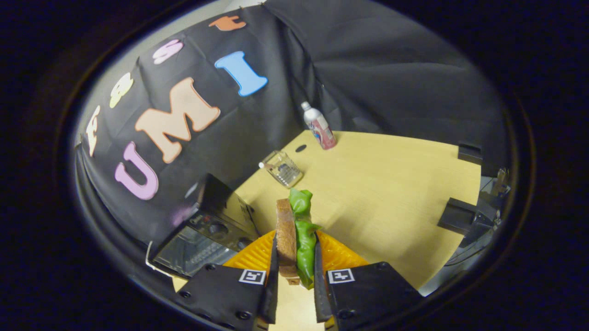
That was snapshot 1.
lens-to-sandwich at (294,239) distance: 11 centimeters
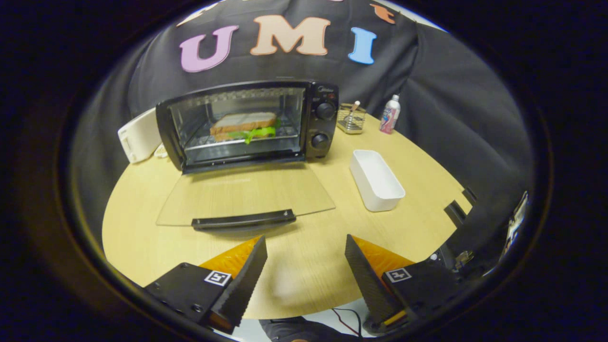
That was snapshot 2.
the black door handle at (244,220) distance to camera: 17 centimeters
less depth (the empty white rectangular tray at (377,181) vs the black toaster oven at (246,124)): The black toaster oven
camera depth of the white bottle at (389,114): 49 centimeters
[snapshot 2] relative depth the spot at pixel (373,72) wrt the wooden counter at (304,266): 47 centimeters
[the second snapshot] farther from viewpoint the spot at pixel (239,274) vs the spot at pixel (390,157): The spot at pixel (390,157)
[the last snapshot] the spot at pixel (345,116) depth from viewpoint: 49 centimeters
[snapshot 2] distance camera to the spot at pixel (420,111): 72 centimeters
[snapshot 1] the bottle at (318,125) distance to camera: 44 centimeters
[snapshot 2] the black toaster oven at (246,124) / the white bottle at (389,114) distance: 51 centimeters
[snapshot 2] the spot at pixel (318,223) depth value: 23 centimeters
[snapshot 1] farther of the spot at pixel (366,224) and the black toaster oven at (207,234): The spot at pixel (366,224)
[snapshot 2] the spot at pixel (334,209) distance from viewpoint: 25 centimeters
